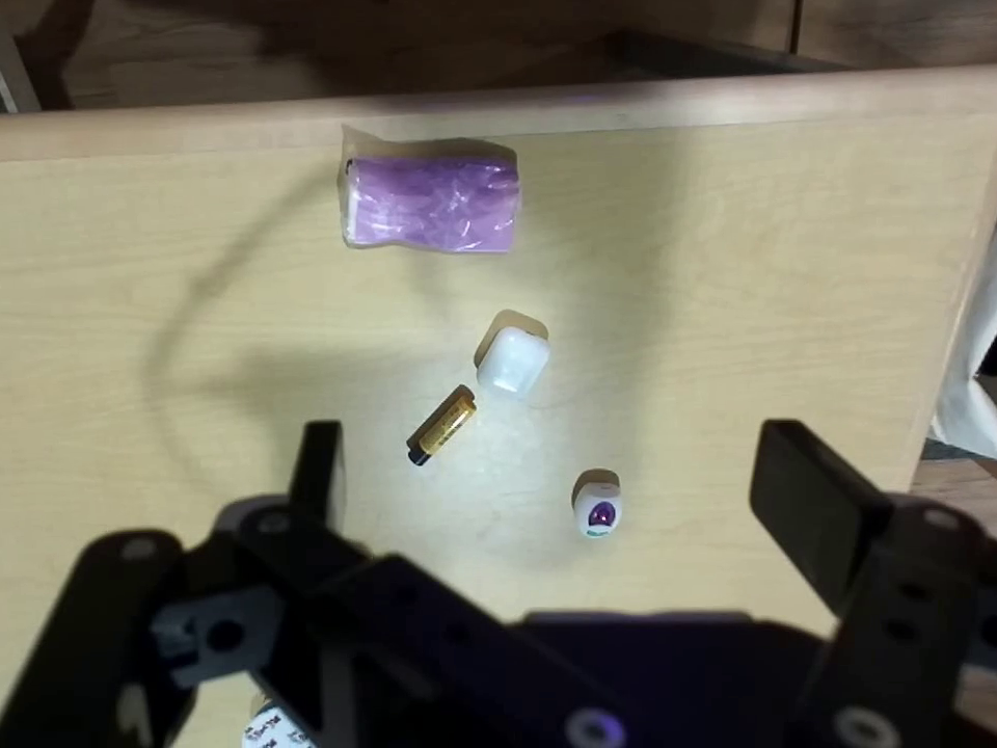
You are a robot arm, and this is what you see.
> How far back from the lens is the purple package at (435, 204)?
Looks like 494 mm.
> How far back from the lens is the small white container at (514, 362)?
Looks like 562 mm.
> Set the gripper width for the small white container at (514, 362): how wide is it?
43 mm or so.
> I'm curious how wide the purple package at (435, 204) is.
Around 58 mm, I'd say.
